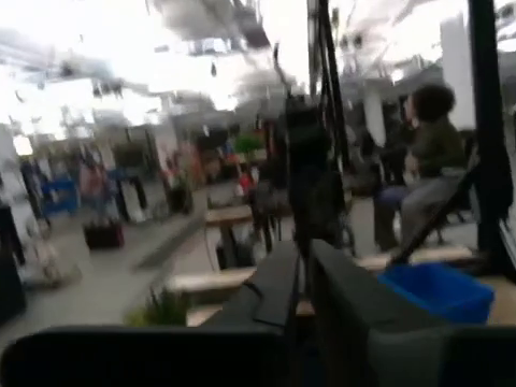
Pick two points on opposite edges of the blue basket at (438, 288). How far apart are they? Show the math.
Actual size ≈ 16.3 cm
Opposite edges: (394, 266), (488, 313)
Size in the image = √((488 - 394)² + (313 - 266)²) = 105 px
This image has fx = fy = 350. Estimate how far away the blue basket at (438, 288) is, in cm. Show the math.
Depth = focal length × actual size / size in the image = 350 × 16.3 / 105 = 54.3 cm
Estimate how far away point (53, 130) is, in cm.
460.0
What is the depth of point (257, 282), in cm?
7.4
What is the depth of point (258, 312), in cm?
6.2
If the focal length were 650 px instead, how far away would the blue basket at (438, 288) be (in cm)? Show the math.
Depth = focal length × actual size / size in the image = 650 × 16.3 / 105 = 100.9 cm
